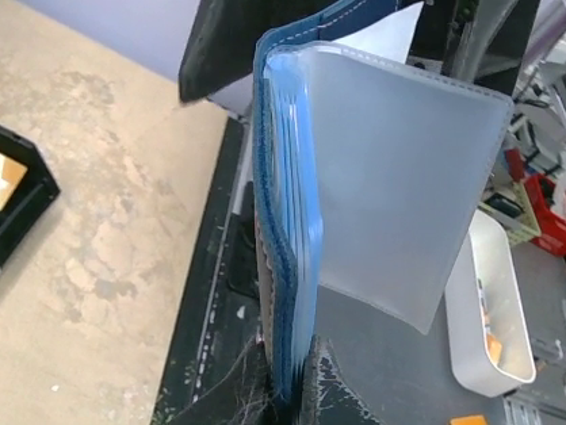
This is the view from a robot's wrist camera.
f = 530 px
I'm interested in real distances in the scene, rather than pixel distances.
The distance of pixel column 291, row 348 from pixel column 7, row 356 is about 491 millimeters.
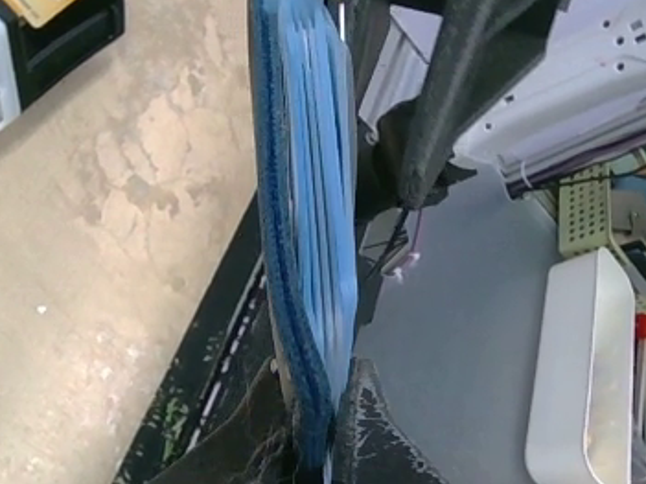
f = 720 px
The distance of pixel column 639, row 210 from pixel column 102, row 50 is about 850 millimeters.
